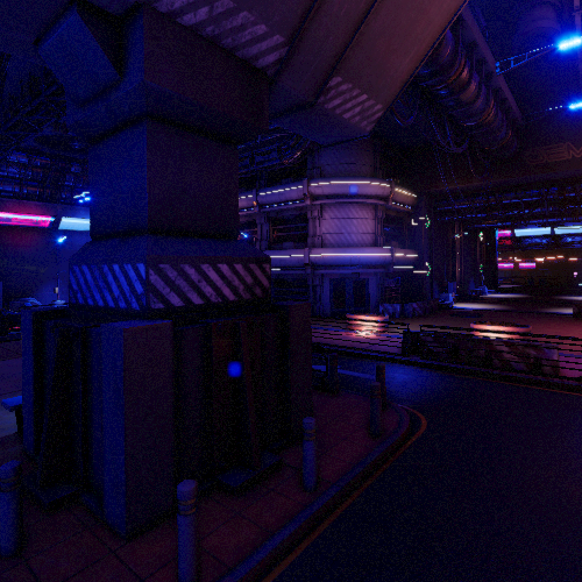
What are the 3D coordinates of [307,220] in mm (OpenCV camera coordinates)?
(1241, -5156, 26349)

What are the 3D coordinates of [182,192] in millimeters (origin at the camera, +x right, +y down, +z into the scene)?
(-1898, -1752, 6482)

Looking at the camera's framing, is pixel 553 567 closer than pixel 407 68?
Yes

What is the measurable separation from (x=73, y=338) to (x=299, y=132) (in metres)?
8.03

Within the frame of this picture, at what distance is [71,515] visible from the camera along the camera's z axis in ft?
18.3

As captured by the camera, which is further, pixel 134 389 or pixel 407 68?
pixel 407 68

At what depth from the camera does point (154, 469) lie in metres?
5.29

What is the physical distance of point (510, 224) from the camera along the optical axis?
36.6 m

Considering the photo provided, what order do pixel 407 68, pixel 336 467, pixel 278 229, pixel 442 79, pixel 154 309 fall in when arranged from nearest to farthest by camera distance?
pixel 154 309 → pixel 336 467 → pixel 407 68 → pixel 442 79 → pixel 278 229

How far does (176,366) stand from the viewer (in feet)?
18.6

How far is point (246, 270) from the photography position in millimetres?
7164

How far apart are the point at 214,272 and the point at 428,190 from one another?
1018 inches

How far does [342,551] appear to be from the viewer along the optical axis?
4.98 m

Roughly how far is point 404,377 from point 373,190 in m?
15.4

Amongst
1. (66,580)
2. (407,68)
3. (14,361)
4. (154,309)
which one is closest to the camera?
(66,580)

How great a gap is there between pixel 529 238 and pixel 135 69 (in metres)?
63.4

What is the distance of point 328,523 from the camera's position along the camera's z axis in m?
5.51

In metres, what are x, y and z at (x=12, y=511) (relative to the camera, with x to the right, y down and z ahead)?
(-3.36, 2.64, 4.82)

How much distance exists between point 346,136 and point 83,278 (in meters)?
8.18

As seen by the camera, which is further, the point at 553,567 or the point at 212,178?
the point at 212,178

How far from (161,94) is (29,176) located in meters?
27.3

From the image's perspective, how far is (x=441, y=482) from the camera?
6.39 m

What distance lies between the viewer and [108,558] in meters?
4.76
